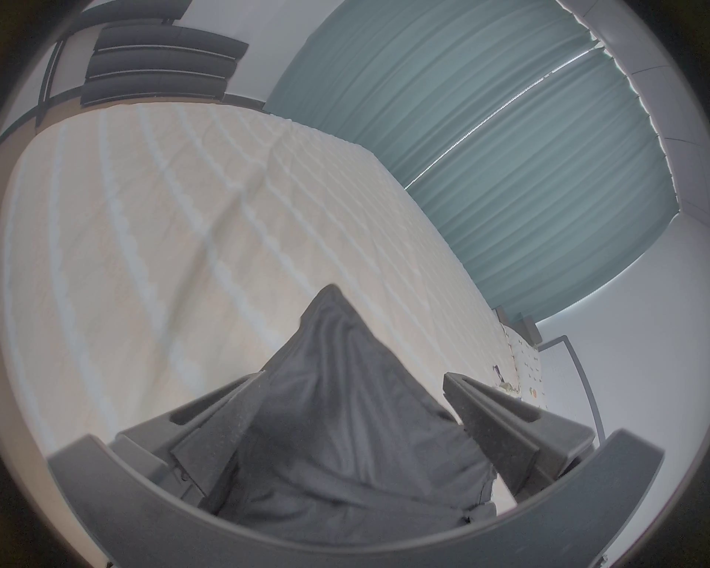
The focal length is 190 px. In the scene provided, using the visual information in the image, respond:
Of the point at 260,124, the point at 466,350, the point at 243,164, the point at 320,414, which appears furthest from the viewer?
the point at 466,350

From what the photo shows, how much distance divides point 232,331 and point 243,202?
17.3 centimetres

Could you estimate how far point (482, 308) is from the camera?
95.3cm

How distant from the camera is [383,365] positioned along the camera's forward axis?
23.9 cm

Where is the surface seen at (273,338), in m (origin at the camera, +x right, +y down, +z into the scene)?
(-0.079, 0.053, 0.177)

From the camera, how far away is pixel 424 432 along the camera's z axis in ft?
0.746

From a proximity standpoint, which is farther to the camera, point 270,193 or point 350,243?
point 350,243

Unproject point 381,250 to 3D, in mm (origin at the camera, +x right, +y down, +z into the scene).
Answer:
(61, -73, 418)

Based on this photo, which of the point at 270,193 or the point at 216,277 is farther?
the point at 270,193

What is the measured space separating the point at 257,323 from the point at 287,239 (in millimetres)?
125

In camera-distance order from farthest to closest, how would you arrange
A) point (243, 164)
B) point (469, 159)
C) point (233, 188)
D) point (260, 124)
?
1. point (469, 159)
2. point (260, 124)
3. point (243, 164)
4. point (233, 188)

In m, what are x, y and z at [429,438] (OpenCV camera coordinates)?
(0.114, 0.231, 0.227)

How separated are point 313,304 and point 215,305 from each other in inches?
4.23

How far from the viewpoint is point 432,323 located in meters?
0.415

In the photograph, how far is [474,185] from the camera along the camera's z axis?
3.773ft

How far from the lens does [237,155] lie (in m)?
0.263

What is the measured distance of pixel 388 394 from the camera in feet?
0.721

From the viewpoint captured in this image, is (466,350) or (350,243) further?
(466,350)

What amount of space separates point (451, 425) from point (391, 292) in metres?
0.268

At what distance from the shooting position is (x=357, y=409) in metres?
0.185

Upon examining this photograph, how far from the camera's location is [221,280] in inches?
6.51

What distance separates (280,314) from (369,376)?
0.414 feet

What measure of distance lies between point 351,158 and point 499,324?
1.388m
